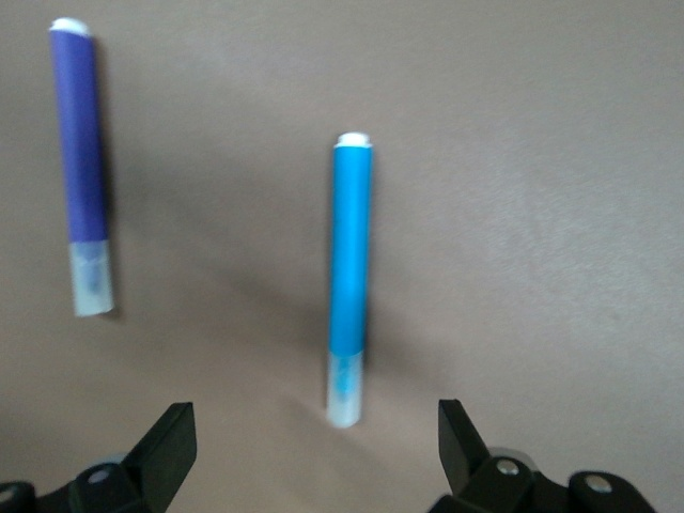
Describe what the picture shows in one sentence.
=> Two capped markers, one purple-blue and one bright blue, lie on a plain grayish-beige surface in front of a black gripper's open fingers.
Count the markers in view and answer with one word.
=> Two
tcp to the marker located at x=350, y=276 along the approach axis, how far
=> Approximately 0.023 meters.
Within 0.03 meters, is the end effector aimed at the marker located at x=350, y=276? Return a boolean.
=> false
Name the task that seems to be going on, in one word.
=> Grasping
